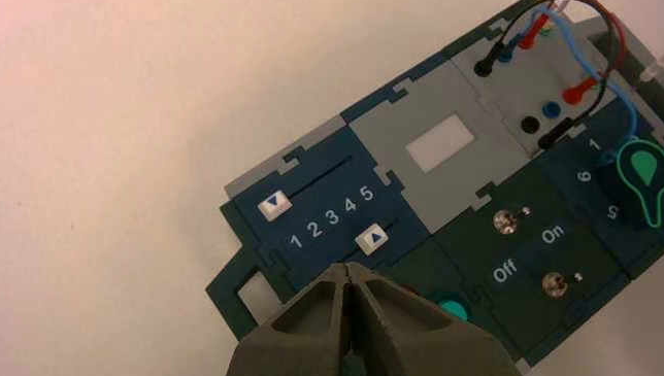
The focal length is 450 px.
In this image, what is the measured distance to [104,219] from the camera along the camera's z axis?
0.378m

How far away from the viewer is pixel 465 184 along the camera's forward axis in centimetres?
32.9

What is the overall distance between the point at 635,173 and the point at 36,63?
0.509 metres

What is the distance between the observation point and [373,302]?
4.01 inches

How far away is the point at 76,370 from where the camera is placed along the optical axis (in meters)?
0.346

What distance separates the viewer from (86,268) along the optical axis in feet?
1.202

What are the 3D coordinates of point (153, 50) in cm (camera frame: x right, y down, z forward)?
(-17.0, -13.0, 42.2)

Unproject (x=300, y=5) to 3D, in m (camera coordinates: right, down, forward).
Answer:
(-0.032, -0.182, 0.450)

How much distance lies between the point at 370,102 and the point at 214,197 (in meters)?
0.160

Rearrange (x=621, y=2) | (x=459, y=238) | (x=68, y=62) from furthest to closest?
(x=621, y=2) > (x=68, y=62) > (x=459, y=238)

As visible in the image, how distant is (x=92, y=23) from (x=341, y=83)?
0.247 meters

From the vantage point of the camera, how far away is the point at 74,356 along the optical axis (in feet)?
1.142

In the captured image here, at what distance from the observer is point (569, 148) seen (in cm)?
34.5

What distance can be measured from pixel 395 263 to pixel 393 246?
11 millimetres

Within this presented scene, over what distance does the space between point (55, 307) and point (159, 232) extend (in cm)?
10.3

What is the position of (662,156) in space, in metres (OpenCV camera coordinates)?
(0.237, -0.023, 0.327)

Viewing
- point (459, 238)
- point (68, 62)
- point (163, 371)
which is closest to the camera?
point (459, 238)

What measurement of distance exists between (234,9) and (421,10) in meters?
0.188

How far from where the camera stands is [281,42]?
17.19 inches

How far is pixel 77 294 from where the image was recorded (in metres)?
0.361

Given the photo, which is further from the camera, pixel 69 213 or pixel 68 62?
pixel 68 62

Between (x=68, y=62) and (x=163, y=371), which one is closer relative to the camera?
(x=163, y=371)
